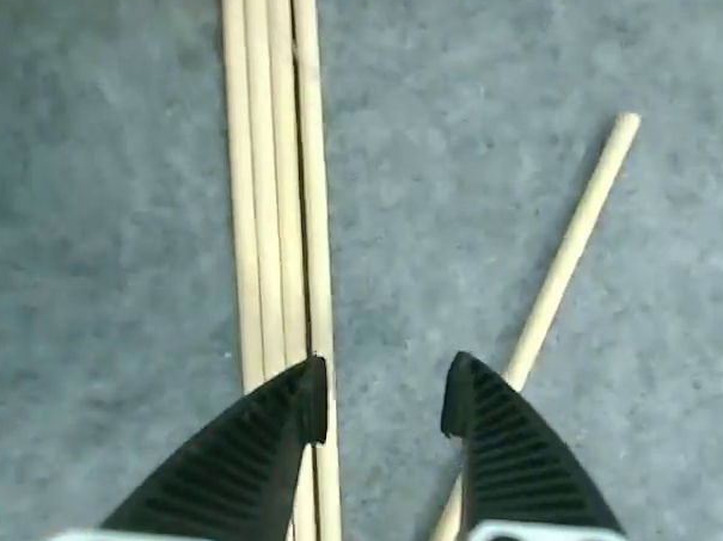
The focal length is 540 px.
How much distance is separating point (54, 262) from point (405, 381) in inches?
4.18

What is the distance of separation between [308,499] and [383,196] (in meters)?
0.089

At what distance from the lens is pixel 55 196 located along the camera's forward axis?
15.6cm

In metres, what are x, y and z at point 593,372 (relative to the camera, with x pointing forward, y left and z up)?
(0.155, -0.067, -0.029)

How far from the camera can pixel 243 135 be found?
6.08 inches

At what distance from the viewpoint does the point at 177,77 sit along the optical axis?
0.516 ft

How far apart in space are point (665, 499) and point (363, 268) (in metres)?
0.110

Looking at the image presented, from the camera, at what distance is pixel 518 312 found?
15.6 cm

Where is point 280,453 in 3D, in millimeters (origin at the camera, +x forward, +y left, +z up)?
(99, 15, -34)

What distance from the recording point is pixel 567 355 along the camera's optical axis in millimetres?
155

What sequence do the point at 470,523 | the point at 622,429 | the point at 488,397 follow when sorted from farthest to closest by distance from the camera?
the point at 622,429
the point at 488,397
the point at 470,523

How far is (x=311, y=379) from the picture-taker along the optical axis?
0.395ft

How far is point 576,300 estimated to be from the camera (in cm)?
15.6

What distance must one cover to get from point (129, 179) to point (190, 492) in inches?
3.98

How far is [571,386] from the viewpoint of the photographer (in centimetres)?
15.4

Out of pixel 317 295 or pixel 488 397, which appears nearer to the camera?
pixel 488 397

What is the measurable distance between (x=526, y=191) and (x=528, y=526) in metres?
0.102

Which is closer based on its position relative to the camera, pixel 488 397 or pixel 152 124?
pixel 488 397

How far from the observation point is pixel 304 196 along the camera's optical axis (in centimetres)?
15.7

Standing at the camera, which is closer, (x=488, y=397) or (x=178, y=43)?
(x=488, y=397)

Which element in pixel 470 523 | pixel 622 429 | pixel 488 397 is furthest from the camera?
pixel 622 429

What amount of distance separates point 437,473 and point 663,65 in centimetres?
13.6

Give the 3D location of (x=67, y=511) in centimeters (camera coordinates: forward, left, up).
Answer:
(15.1, 8.2, -6.7)
